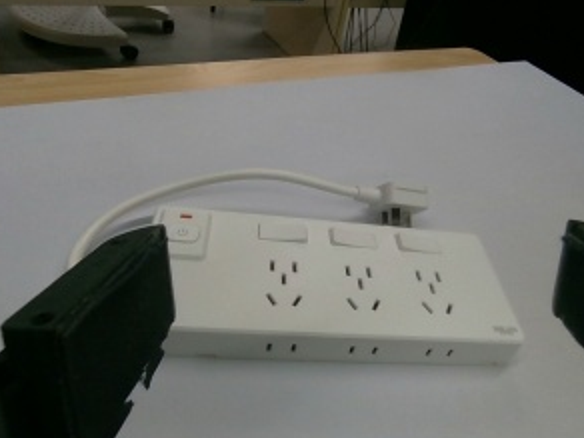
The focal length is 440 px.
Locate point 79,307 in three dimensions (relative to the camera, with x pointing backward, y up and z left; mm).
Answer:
(-65, -13, 31)

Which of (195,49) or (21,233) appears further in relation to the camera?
(195,49)

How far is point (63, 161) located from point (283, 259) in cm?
18.7

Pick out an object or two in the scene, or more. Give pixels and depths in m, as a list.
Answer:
- red-marked switch [185,229]: 0.255 m

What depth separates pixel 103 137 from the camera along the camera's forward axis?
1.151 feet

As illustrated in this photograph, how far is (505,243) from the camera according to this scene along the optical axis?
332 mm

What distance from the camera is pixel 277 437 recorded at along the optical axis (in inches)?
8.02

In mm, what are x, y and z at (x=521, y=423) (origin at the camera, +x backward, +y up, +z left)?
(-224, -109, -123)

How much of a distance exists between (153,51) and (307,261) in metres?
1.950

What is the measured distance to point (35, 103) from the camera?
0.406m

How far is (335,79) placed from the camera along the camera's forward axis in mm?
498

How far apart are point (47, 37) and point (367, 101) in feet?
5.533

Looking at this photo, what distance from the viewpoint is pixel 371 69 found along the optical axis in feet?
1.950

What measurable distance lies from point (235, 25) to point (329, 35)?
2.369 feet

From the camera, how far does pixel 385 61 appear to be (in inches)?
24.58

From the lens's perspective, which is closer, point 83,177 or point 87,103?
point 83,177

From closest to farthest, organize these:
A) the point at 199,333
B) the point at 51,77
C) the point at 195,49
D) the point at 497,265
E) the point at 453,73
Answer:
the point at 199,333, the point at 497,265, the point at 51,77, the point at 453,73, the point at 195,49

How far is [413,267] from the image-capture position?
263 mm
